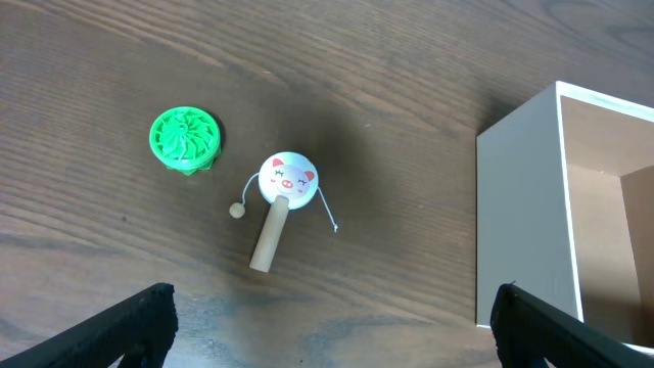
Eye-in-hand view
Gust hitting the green round toy on its centre-facing side: would it move right or left in the photo? Left.
Rotate the picture so its left edge becomes the top. Is the pig-faced rattle drum now below or above the green round toy? Below.
